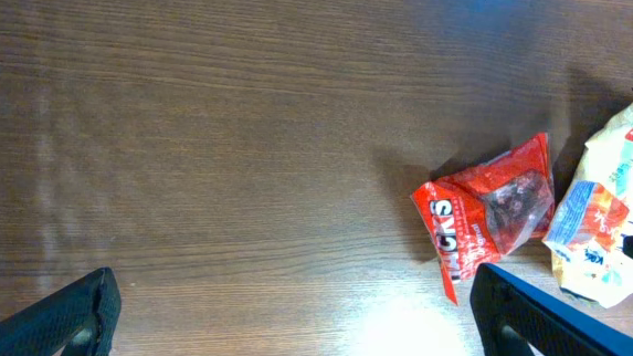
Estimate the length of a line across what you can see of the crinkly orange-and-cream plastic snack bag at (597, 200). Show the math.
True size ≈ 16.8 cm
Opposite edges: (597, 133), (597, 301)
Size in the image = 301 - 133 = 168 px
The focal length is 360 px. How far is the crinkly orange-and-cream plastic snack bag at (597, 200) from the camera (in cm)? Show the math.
Distance = focal length · true size / size in the image = 360 · 16.8 / 168 = 36.0 cm
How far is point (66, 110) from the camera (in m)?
0.29
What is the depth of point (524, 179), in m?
0.33
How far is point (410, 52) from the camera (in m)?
0.34
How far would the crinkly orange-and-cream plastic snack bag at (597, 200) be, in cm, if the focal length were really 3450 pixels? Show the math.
Distance = focal length · true size / size in the image = 3450 · 16.8 / 168 = 345.0 cm
